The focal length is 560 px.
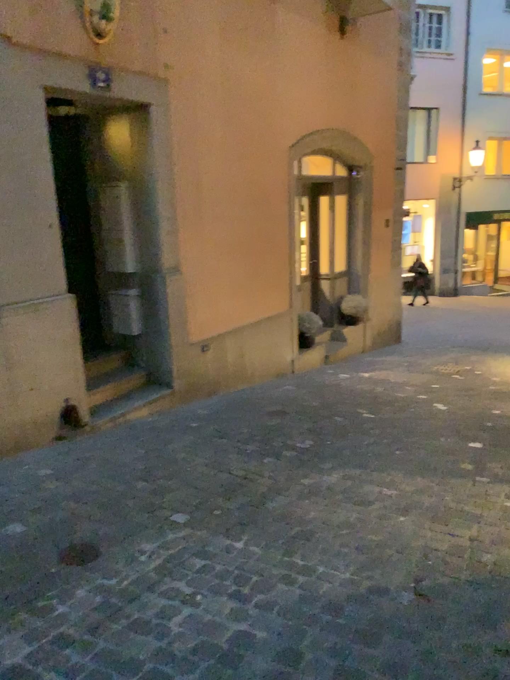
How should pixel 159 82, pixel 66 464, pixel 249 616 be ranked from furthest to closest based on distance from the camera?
pixel 159 82
pixel 66 464
pixel 249 616

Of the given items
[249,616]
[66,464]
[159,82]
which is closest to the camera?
[249,616]

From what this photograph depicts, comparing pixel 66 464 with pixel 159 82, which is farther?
pixel 159 82

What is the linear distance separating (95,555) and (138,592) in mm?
374

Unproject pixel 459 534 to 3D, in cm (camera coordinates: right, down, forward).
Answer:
(104, 102, 283)

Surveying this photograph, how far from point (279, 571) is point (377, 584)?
1.39 ft

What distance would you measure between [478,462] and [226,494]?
1815mm

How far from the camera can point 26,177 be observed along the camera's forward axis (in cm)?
365

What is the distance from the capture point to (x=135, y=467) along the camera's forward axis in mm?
3613

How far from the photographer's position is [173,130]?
4.79m

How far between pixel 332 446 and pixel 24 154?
2932 mm

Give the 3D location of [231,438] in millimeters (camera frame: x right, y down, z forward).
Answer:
(-173, 804, 4266)

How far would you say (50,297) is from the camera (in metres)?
3.90

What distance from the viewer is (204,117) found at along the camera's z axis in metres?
4.95

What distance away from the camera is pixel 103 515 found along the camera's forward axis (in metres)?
2.96

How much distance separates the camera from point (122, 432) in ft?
13.9

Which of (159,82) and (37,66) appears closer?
(37,66)

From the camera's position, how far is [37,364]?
3834mm

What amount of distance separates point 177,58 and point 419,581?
14.0 ft

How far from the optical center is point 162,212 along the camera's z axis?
492cm

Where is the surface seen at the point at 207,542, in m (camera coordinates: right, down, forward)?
(-0.23, 1.02, 2.73)

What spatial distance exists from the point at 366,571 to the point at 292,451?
161 centimetres
